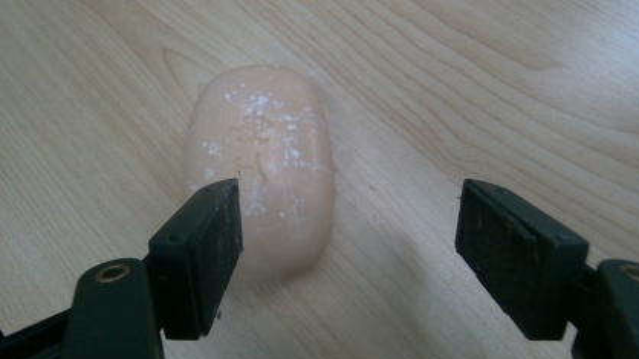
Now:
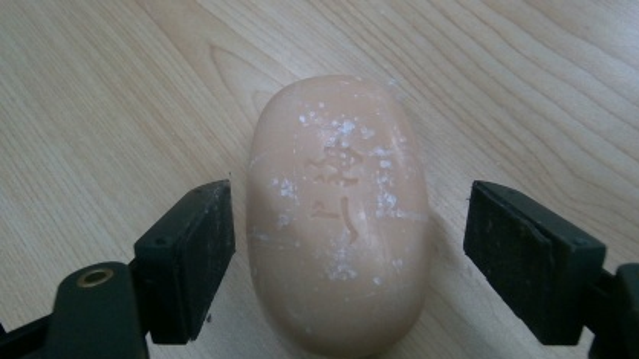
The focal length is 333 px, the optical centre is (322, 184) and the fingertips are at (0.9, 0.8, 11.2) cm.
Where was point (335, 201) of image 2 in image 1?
[251, 155]
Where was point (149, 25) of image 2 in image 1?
[110, 33]
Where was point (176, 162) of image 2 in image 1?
[132, 144]
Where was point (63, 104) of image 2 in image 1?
[33, 100]
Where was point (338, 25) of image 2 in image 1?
[270, 29]
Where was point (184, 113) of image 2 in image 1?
[139, 104]
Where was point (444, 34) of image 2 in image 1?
[356, 33]
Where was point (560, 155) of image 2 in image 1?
[447, 124]
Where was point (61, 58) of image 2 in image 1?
[32, 62]
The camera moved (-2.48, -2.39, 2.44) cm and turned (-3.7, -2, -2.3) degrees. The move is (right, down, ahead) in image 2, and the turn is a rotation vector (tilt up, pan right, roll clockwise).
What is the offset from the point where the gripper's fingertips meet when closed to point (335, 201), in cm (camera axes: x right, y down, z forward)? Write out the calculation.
Same point in image 1: (251, 155)
Lens distortion: small
Without the rotation = (251, 155) rotated by (3.7, 2, 2.3) degrees = (264, 131)
Shift in x = 264 - 335 = -71 px
Pixels from centre = 264 - 322 = -58 px
Depth = (focal length · move right - pixels from centre · move ahead) / shift = (333 · (-2.48) - (-58) · 2.44) / (-71) = (-825.84 - (-141.52)) / (-71) = -684.32 / (-71) = 9.6 cm
Right of the camera = (x - centre x) · depth / focal length = (335 - 322) · 9.6 / 333 = 0.4 cm
Down from the camera = (y - centre y) · depth / focal length = (201 - 184) · 9.6 / 333 = 0.5 cm
From the fingertips = (right, down, depth) - fingertips = (0.4, 0.5, 9.6) - (0.9, 0.8, 11.2) = (-0.5, -0.3, -1.6) cm
Between the fingers? yes
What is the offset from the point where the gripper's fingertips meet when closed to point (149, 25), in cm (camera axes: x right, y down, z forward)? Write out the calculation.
Same point in image 1: (110, 33)
Lens distortion: small
Without the rotation = (110, 33) rotated by (3.7, 2, 2.3) degrees = (126, 1)
Shift in y = 1 - 25 = -24 px
Pixels from centre = 1 - 184 = -183 px
Depth = (focal length · move down - pixels from centre · move ahead) / shift = (333 · (-2.39) - (-183) · 2.44) / (-24) = (-795.87 - (-446.52)) / (-24) = -349.35 / (-24) = 14.6 cm
Right of the camera = (x - centre x) · depth / focal length = (149 - 322) · 14.6 / 333 = -7.6 cm
Down from the camera = (y - centre y) · depth / focal length = (25 - 184) · 14.6 / 333 = -7.0 cm
From the fingertips = (right, down, depth) - fingertips = (-7.6, -7.0, 14.6) - (0.9, 0.8, 11.2) = (-8.5, -7.8, 3.4) cm
Between the fingers? no
